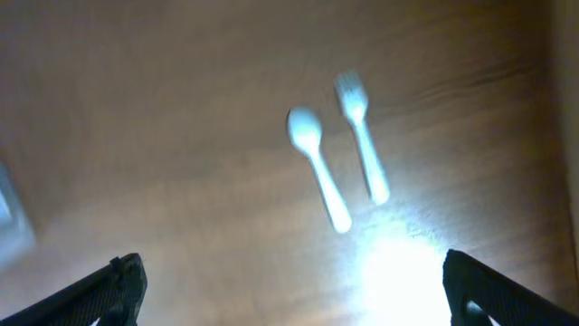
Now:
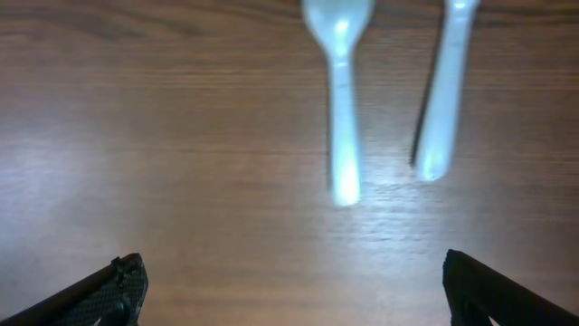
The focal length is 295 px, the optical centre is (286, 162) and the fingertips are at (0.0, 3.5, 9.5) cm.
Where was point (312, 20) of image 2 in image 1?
[295, 138]
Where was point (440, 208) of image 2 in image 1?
[398, 217]
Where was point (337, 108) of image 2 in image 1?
[321, 178]
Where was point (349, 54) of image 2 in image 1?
[319, 151]
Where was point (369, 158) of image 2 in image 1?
[348, 200]
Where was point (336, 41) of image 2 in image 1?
[310, 146]
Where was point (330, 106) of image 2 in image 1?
[317, 179]
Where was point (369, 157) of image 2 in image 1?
[347, 200]
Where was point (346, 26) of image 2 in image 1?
[312, 139]
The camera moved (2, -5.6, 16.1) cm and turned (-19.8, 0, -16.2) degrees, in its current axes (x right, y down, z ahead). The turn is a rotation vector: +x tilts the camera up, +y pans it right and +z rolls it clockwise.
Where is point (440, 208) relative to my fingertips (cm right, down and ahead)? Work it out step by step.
Match in image 1: (398, 217)
Lens distortion: small
Corrected for the turn = (398, 217) rotated by (19.8, 0, 16.2) degrees = (390, 144)
Disparity in y = 144 - 208 = -64 px
Pixels from centre = 144 - 162 = -18 px
Depth = (focal length * move down - pixels from centre * move ahead) / disparity = (295 * (-5.6) - (-18) * 16.1) / (-64) = (-1652 - (-289.8)) / (-64) = -1362.2 / (-64) = 21.3 cm
Right of the camera = (x - centre x) * depth / focal length = (440 - 286) * 21.3 / 295 = 11.1 cm
Down from the camera = (y - centre y) * depth / focal length = (208 - 162) * 21.3 / 295 = 3.3 cm
Offset = (right, down, depth) - fingertips = (11.1, 3.3, 21.3) - (0.0, 3.5, 9.5) = (11.1, -0.2, 11.8) cm
Between the fingers? no
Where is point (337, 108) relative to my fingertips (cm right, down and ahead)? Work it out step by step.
Match in image 1: (321, 178)
Lens distortion: small
Corrected for the turn = (321, 178) rotated by (19.8, 0, 16.2) degrees = (331, 85)
Disparity in y = 85 - 108 = -23 px
Pixels from centre = 85 - 162 = -77 px
Depth = (focal length * move down - pixels from centre * move ahead) / disparity = (295 * (-5.6) - (-77) * 16.1) / (-23) = (-1652 - (-1239.7)) / (-23) = -412.3 / (-23) = 17.9 cm
Right of the camera = (x - centre x) * depth / focal length = (337 - 286) * 17.9 / 295 = 3.1 cm
Down from the camera = (y - centre y) * depth / focal length = (108 - 162) * 17.9 / 295 = -3.3 cm
Offset = (right, down, depth) - fingertips = (3.1, -3.3, 17.9) - (0.0, 3.5, 9.5) = (3.1, -6.8, 8.4) cm
Between the fingers? no
